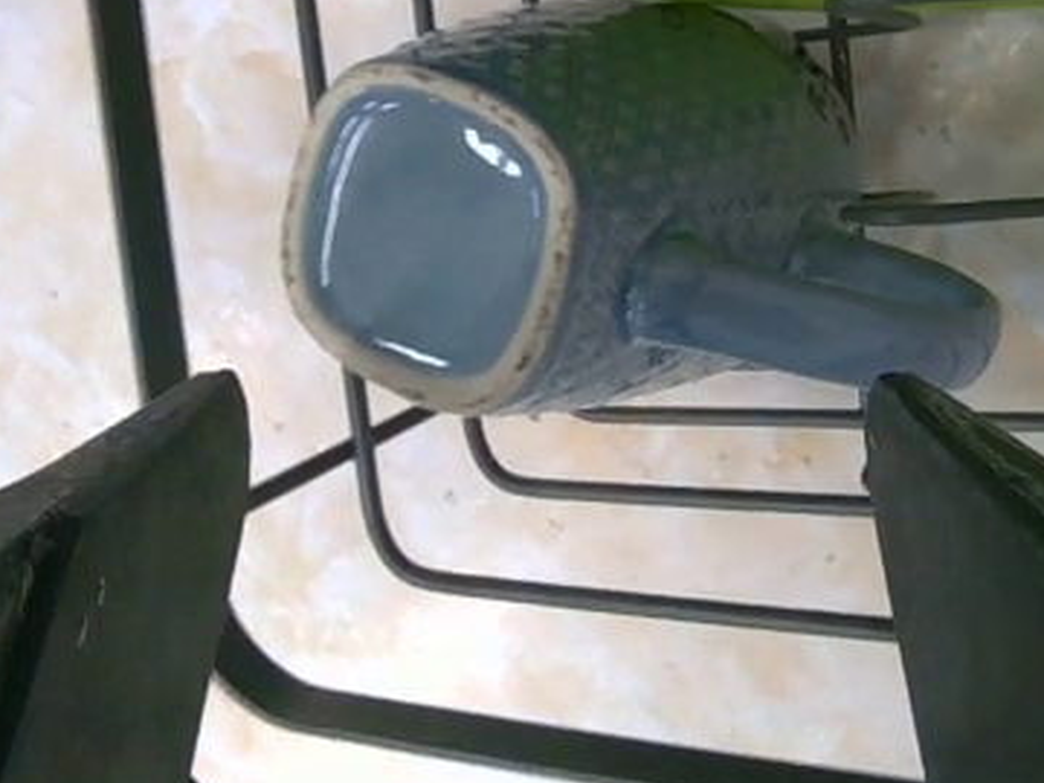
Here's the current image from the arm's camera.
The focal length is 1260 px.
The width of the grey mug at <569, 245> is 6 cm.
